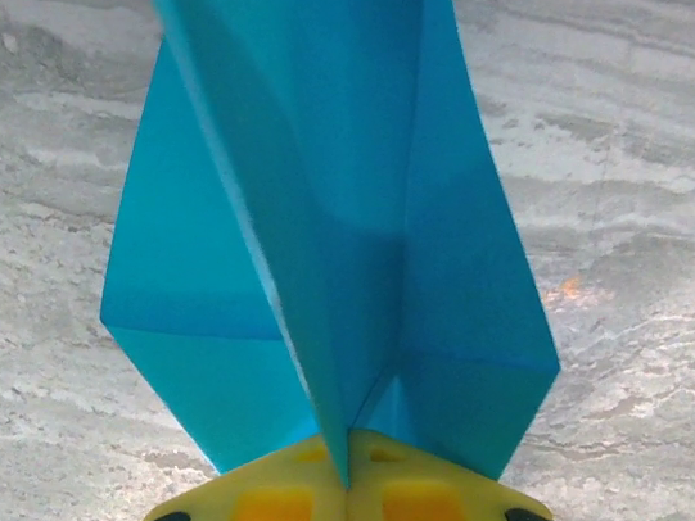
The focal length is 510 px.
Q1. Estimate depth: the spot at pixel <420, 411>. Tell me briefly.
A1. Depth: 9.1 centimeters.

Q2. What depth does the camera see the spot at pixel <267, 353> at? Tell me briefly.
A2. Depth: 9.8 centimeters.

Q3. distance camera the spot at pixel <582, 456>
Tell me briefly.
A3. Looks like 12.2 centimeters.

Q4. i need the depth for the spot at pixel <405, 238>
Tell me briefly.
A4. 9.0 centimeters from the camera.

Q5. What depth would a depth sensor at the camera report for the spot at pixel <514, 118>? Answer in a sentence.
A5. The depth is 9.4 centimeters.

Q6. Compute the depth of the spot at pixel <170, 443> in camera coordinates. Tell me briefly.
A6. Close to 11.9 centimeters.

Q7. What's the distance to the spot at pixel <537, 272> from the camera position? Tell me briefly.
A7. About 10.5 centimeters from the camera.

